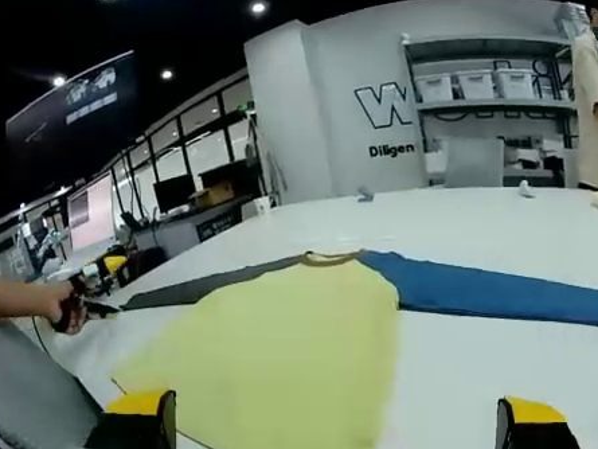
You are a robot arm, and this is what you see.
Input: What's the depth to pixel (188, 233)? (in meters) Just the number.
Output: 2.478
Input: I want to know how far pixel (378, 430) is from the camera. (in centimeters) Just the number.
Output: 16.8
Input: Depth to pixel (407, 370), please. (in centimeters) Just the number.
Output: 22.7
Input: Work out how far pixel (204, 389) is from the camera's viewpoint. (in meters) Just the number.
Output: 0.260
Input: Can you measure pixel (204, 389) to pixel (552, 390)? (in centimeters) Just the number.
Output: 34.7
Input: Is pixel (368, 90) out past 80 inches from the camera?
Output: yep
